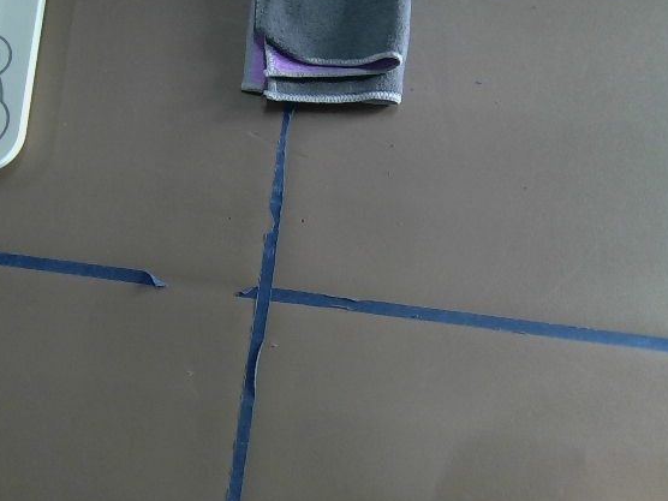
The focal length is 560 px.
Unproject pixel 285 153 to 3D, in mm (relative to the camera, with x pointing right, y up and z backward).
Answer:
(-37, 74, -420)

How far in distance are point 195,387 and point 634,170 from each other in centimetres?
36.6

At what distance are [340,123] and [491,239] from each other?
144 millimetres

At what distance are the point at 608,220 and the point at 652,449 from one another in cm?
17.0

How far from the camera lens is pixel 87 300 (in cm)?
40.9

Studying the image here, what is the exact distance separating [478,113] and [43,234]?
0.341 m

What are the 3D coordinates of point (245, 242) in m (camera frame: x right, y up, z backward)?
(-0.066, 0.006, -0.415)

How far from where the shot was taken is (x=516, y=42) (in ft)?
1.409

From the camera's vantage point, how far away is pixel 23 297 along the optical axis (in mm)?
408

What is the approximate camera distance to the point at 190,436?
0.403m

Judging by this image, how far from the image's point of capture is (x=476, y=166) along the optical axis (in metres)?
0.422

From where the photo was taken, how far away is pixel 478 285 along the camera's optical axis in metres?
0.416

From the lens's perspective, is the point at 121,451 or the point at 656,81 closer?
the point at 121,451

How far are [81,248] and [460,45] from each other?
12.85 inches

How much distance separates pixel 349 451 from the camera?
1.328 ft

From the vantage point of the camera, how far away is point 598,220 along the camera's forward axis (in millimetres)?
421

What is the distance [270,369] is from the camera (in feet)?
1.339

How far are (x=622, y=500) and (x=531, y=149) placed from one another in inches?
10.43

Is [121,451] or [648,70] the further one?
[648,70]

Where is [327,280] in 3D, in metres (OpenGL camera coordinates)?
(-0.005, -0.022, -0.414)
